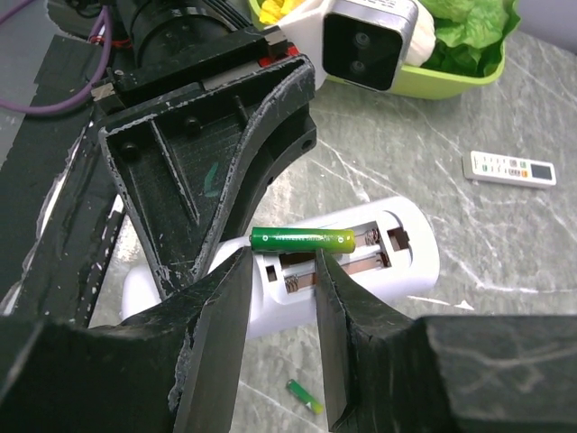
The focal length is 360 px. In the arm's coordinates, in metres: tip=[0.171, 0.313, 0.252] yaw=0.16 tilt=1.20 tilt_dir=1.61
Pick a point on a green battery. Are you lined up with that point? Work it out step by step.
Green battery: at (302, 239)
Going straight down, the gripper lands at: (282, 258)
Gap right in the picture ≈ 0.007 m
Gap up in the picture ≈ 0.007 m
Picture right, in the arm's axes = (cos(yaw), sin(yaw)) = (cos(0.16), sin(0.16)) = (0.987, 0.159)
Picture up, in the arm's axes = (-sin(yaw), cos(yaw)) = (-0.159, 0.987)
Move = gap right * picture right + gap up * picture up = 0.007 * (0.987, 0.159) + 0.007 * (-0.159, 0.987) = (0.006, 0.008) m
Goal = tip + move = (0.171, 0.313) + (0.006, 0.008) = (0.177, 0.321) m
Distance to move = sqrt(0.006^2 + 0.008^2) = 0.010 m
Lined up (within 0.02 m)? 0.010 < 0.02, so yes
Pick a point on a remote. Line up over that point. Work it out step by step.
Remote: at (397, 262)
Going straight down, the gripper lands at: (282, 258)
Gap right in the picture ≈ 0.049 m
Gap up in the picture ≈ -0.001 m
Picture right, in the arm's axes = (cos(yaw), sin(yaw)) = (cos(0.16), sin(0.16)) = (0.987, 0.159)
Picture up, in the arm's axes = (-sin(yaw), cos(yaw)) = (-0.159, 0.987)
Move = gap right * picture right + gap up * picture up = 0.049 * (0.987, 0.159) + (-0.001) * (-0.159, 0.987) = (0.049, 0.007) m
Goal = tip + move = (0.171, 0.313) + (0.049, 0.007) = (0.220, 0.320) m
Distance to move = sqrt(0.049^2 + 0.007^2) = 0.049 m
Lined up already (within 0.02 m)? 0.049 >= 0.02, so no
